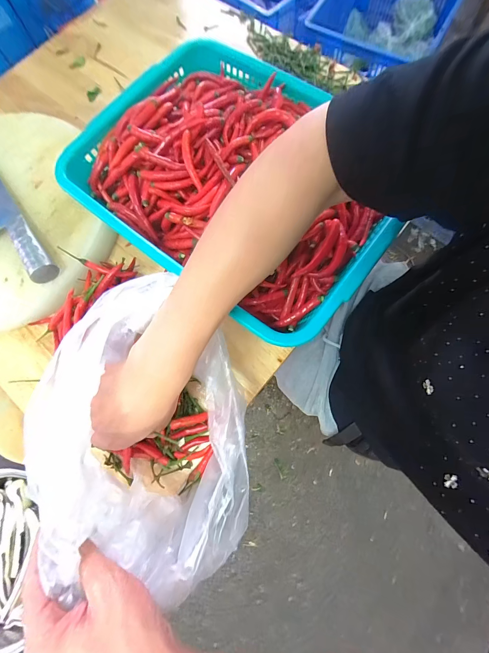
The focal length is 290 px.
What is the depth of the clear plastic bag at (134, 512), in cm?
30.5
